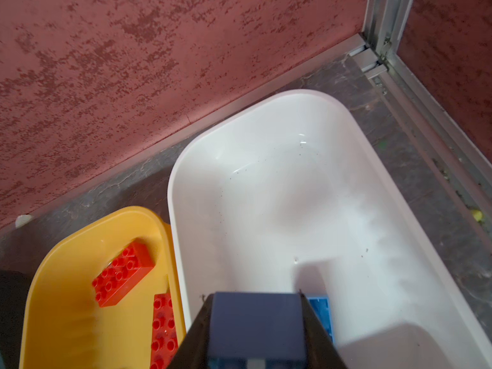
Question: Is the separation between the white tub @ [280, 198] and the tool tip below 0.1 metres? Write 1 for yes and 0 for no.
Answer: 0

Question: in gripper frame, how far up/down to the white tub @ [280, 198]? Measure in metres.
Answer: Down: 0.024 metres.

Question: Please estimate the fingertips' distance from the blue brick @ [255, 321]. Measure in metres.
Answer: 0.027 metres.

